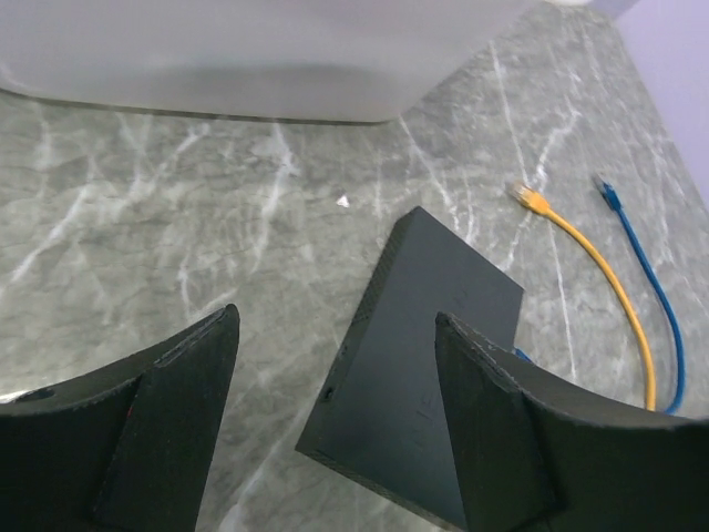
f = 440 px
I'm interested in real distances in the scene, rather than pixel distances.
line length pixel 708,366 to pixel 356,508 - 440 millimeters
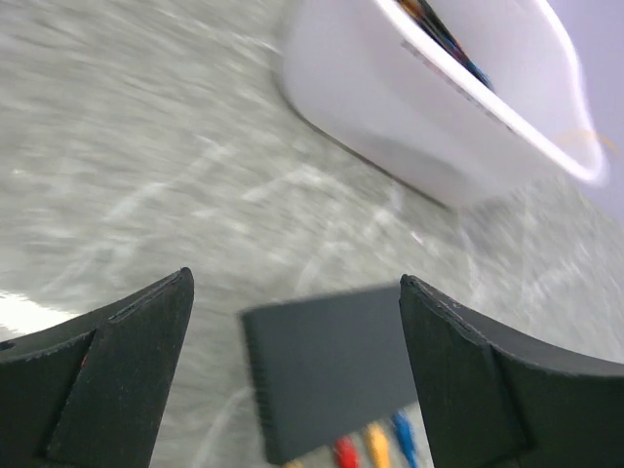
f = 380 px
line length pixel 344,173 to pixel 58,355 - 336 millimeters
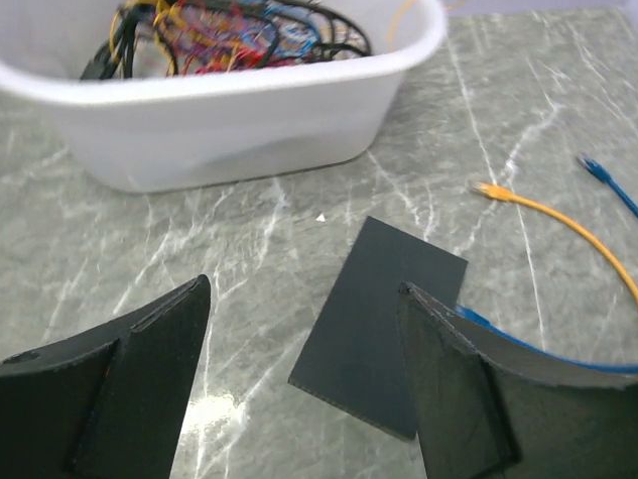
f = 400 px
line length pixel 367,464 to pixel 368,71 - 280 millimeters
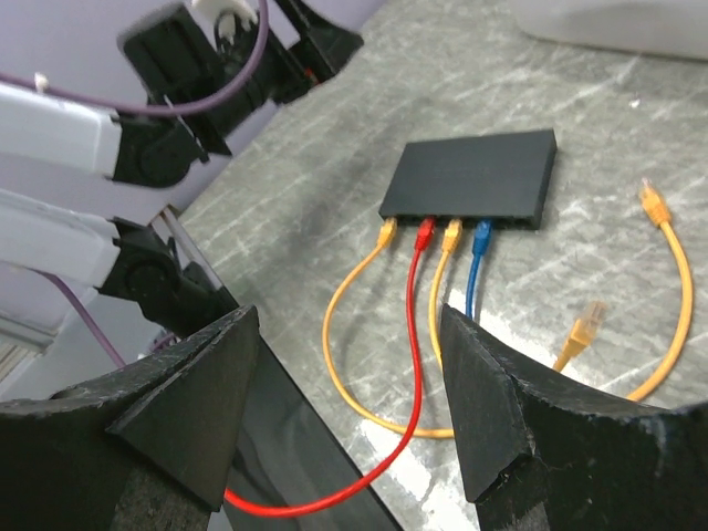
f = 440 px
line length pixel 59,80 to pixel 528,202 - 633 millimeters
